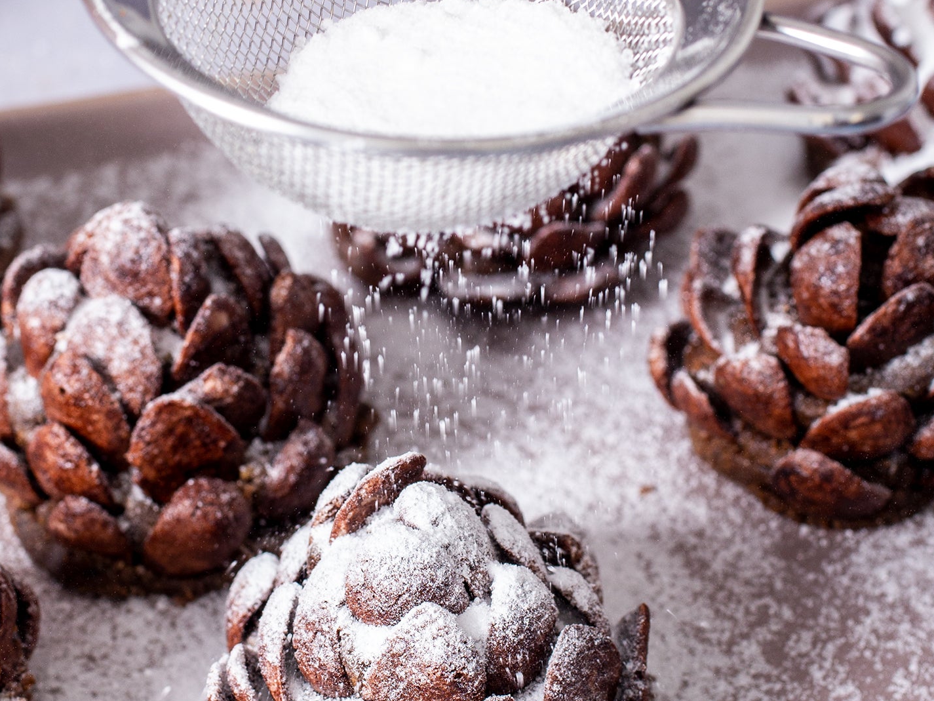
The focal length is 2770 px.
Q1. How far do you reckon the chocolate pine cone cookie at pixel column 421, row 697 is from the metal wire handle loop at pixel column 814, row 117?
(A) 28 millimetres
(B) 79 millimetres
(C) 47 millimetres
(D) 17 millimetres
A1. (B)

